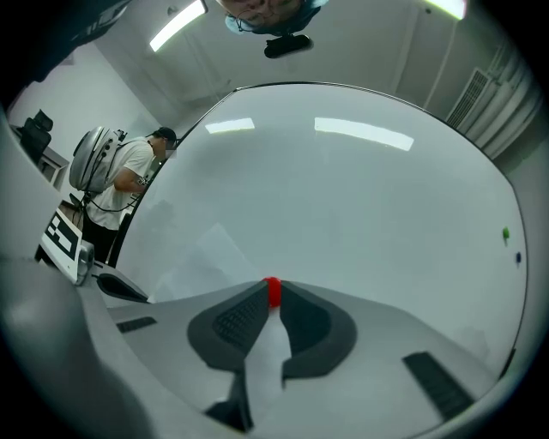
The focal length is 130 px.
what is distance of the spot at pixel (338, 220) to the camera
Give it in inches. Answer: 5.0 inches
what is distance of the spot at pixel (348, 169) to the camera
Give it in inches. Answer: 5.8 inches
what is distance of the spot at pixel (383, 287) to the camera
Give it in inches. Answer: 3.7 inches
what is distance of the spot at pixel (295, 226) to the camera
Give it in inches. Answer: 5.3 inches
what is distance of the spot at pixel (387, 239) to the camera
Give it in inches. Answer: 4.3 inches
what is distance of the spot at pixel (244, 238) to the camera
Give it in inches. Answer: 5.6 inches
